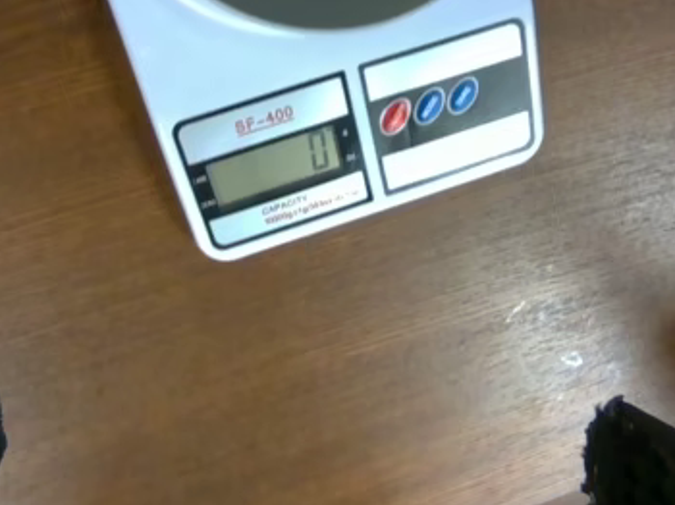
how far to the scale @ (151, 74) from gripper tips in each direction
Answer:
5.5 cm to the left; 1.7 cm up; 15.1 cm forward
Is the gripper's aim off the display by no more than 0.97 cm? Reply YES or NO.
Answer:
NO
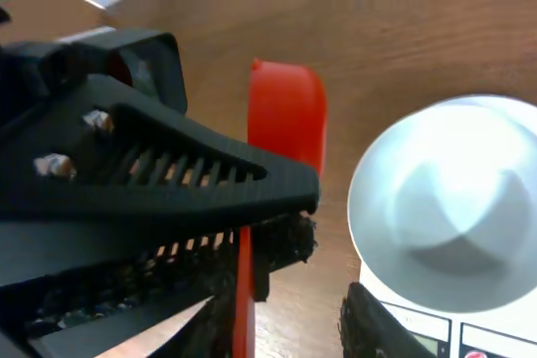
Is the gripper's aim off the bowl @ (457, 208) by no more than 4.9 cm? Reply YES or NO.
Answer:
NO
